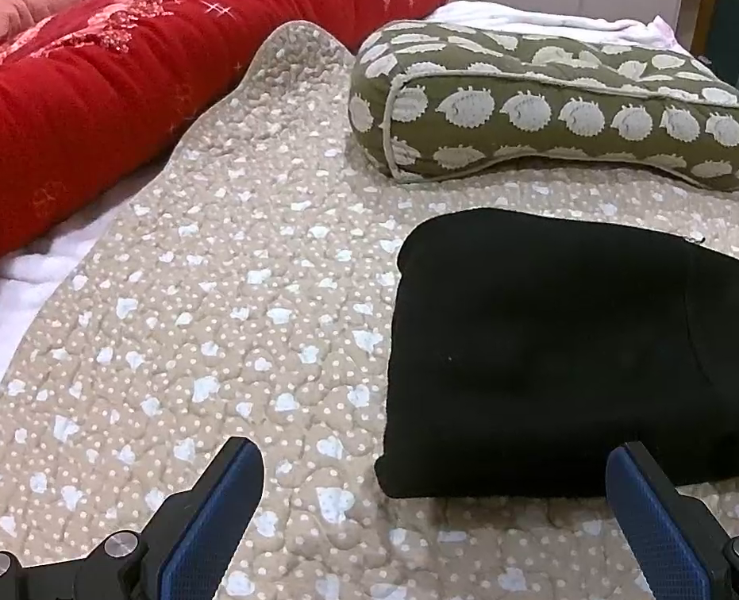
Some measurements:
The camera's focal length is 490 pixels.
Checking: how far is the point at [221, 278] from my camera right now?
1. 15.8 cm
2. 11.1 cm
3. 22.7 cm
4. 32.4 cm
4.
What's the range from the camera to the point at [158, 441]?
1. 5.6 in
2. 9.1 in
2.
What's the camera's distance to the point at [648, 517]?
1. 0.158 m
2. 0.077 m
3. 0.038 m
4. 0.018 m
2.
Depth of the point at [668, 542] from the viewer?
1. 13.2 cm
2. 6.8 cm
2.
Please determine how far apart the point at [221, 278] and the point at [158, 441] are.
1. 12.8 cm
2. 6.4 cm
1.
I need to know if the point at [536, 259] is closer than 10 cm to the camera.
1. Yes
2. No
2.
